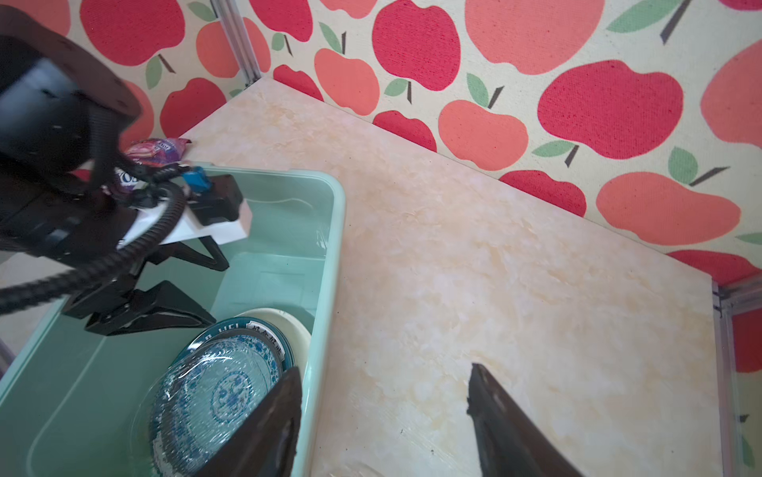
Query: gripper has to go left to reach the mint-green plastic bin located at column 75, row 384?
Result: yes
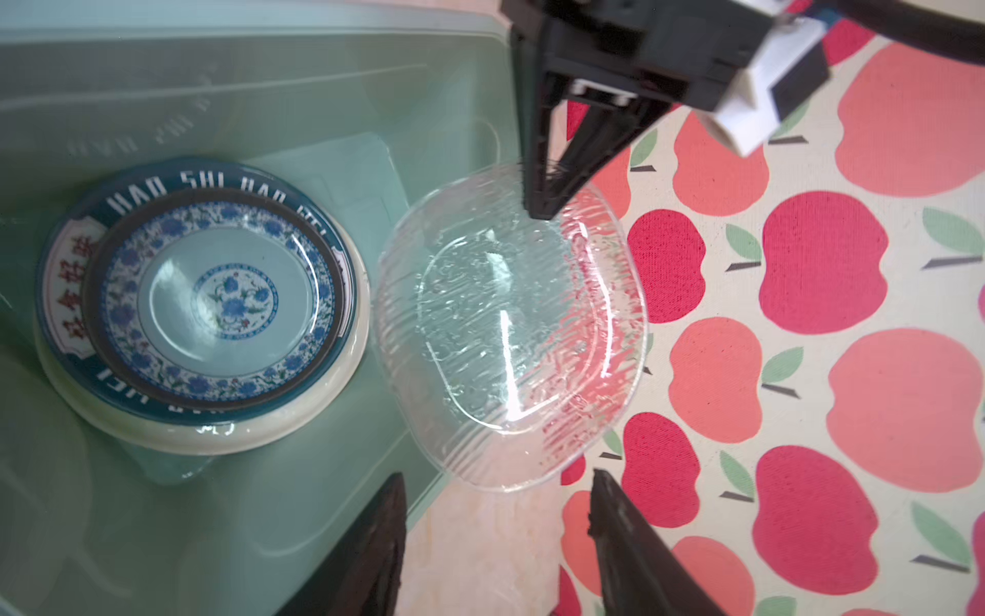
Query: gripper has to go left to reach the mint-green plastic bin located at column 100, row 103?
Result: yes
